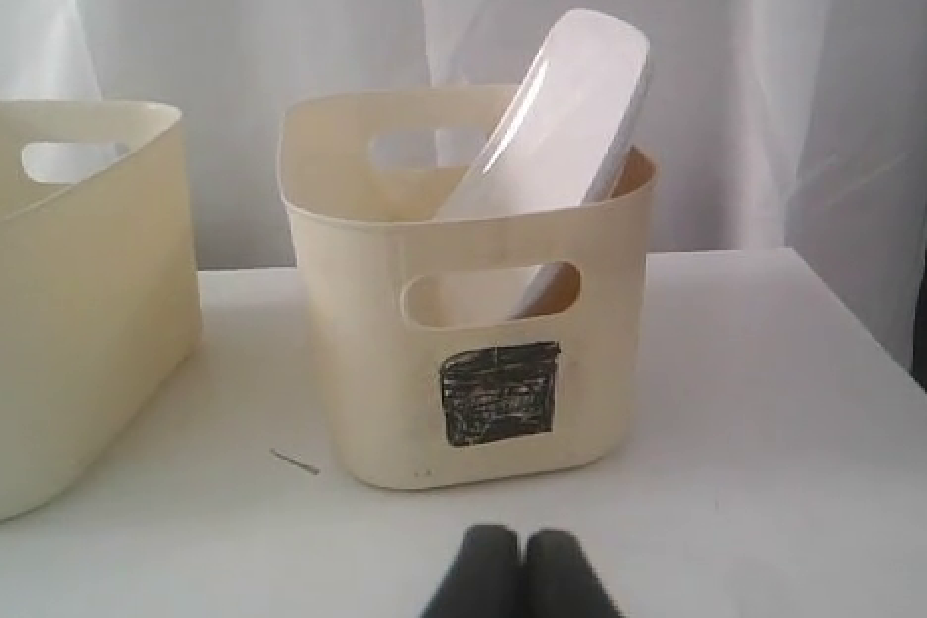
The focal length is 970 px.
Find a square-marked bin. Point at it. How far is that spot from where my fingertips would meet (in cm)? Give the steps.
Where the fingertips would meet: pixel (533, 607), depth ≈ 12.0 cm
Square-marked bin: pixel (432, 403), depth ≈ 44.1 cm
Ahead = object depth - fingertip depth = 44.1 - 12.0 = 32.1 cm
Right of the fingertips ≈ -4.1 cm
Down from the fingertips ≈ -0.2 cm
Distance = √(ahead² + right² + down²) = √(32.1² + (-4.1)² + (-0.2)²) = 32.4 cm
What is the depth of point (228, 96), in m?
0.72
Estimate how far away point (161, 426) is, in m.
0.53
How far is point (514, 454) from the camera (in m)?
0.47
